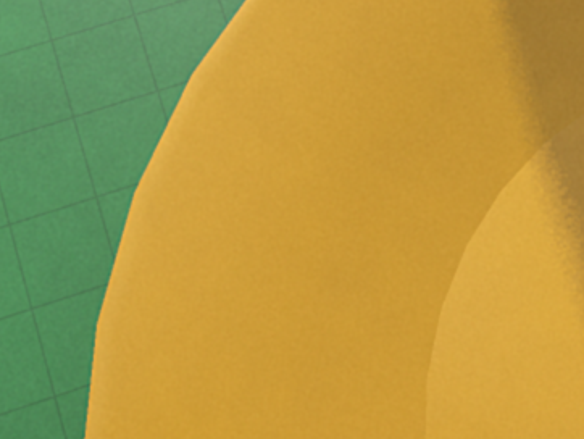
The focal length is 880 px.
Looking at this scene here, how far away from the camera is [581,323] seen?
149 mm

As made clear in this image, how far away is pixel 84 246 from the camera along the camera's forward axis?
0.164m

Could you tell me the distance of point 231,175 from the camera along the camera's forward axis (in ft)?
0.474

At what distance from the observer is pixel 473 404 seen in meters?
0.147

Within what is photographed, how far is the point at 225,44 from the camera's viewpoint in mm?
146

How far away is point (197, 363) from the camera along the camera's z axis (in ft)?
0.455

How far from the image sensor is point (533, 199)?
0.155 meters

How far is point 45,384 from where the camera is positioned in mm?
159

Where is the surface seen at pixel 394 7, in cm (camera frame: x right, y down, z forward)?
(1.8, -3.7, 15.2)
